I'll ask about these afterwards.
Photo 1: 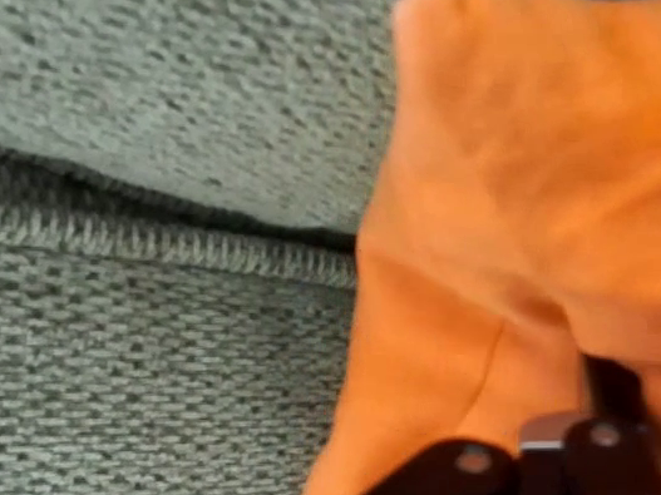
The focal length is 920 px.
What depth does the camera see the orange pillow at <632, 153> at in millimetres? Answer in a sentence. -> In this image, the depth of the orange pillow at <632, 153> is roughly 119mm.
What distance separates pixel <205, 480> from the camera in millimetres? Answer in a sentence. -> Pixel <205, 480> appears at a camera distance of 198mm.
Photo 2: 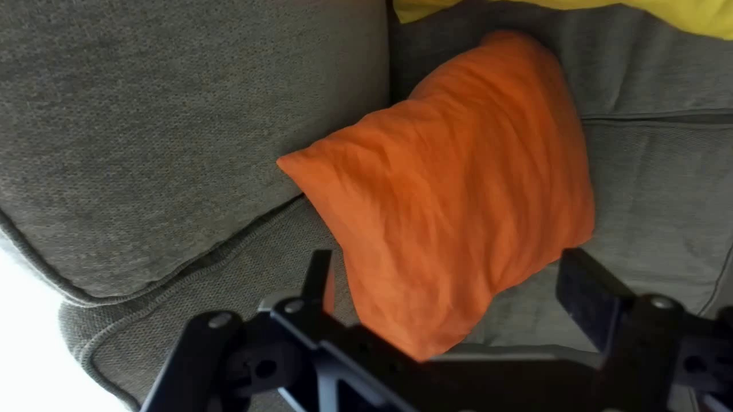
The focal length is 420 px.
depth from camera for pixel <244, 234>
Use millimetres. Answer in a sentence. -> Pixel <244, 234> lies at roughly 476mm from the camera.
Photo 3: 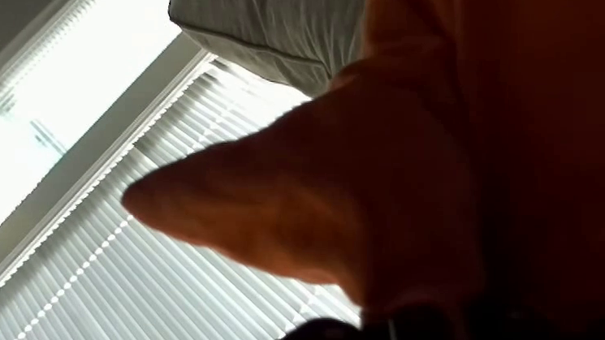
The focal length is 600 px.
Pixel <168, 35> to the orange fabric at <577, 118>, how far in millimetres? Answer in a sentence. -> The distance from pixel <168, 35> to the orange fabric at <577, 118> is 1634mm.
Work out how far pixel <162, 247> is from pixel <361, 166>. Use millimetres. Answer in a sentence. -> Between pixel <162, 247> and pixel <361, 166>, the distance is 1155mm.
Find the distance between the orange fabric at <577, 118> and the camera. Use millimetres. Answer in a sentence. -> The estimated depth of the orange fabric at <577, 118> from the camera is 153mm.
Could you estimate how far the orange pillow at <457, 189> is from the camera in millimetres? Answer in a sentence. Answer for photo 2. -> The scene depth at the orange pillow at <457, 189> is 452mm.
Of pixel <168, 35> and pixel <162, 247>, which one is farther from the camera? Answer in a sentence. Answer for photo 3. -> Measured from the camera, the farther of pixel <162, 247> and pixel <168, 35> is pixel <168, 35>.
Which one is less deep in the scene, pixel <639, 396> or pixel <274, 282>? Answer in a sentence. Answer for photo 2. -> Comparing how far pixel <639, 396> and pixel <274, 282> are from the camera, the nearer is pixel <639, 396>.
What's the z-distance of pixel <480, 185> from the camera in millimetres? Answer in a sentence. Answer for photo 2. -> Relative to the camera, pixel <480, 185> sits at a depth of 468mm.
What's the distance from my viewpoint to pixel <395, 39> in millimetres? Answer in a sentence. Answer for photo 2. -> Pixel <395, 39> is at a depth of 585mm.
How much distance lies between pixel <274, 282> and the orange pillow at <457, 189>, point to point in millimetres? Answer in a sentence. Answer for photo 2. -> Measured in 3D, the distance from pixel <274, 282> to the orange pillow at <457, 189> is 230mm.
